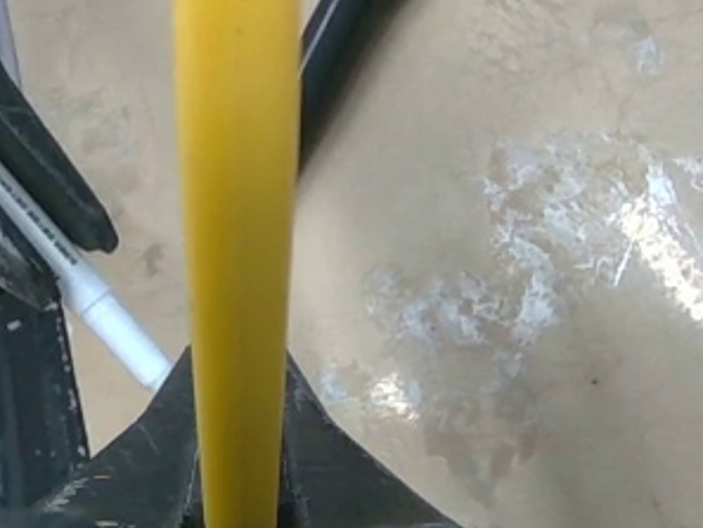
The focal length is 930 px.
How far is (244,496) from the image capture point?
81mm

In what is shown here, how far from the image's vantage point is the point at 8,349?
21.96 inches

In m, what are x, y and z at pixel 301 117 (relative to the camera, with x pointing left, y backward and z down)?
(0.028, -0.506, -0.080)

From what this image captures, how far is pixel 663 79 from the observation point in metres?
0.428

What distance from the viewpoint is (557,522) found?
35.6 cm

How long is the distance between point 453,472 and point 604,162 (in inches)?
5.96

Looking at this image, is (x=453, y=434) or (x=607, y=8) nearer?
(x=453, y=434)

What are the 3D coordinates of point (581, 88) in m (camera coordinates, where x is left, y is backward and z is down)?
(-0.106, -0.447, -0.082)

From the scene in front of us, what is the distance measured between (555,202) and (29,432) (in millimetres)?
312

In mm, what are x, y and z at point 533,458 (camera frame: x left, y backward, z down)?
(-70, -372, 75)

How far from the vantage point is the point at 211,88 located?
5.8cm

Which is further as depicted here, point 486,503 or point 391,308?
point 391,308

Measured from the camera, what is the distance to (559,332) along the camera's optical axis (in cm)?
39.3

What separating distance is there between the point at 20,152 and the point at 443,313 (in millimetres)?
266

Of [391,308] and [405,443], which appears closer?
[405,443]

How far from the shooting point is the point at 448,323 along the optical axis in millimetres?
420

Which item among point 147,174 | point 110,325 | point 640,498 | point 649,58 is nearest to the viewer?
point 110,325

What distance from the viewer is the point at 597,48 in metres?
0.453

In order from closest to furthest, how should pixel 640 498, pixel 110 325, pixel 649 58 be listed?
1. pixel 110 325
2. pixel 640 498
3. pixel 649 58

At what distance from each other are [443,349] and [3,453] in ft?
0.877

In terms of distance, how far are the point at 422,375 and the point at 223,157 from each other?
360mm

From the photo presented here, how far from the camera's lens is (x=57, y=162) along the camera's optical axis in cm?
18.8

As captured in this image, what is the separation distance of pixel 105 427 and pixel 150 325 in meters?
0.061
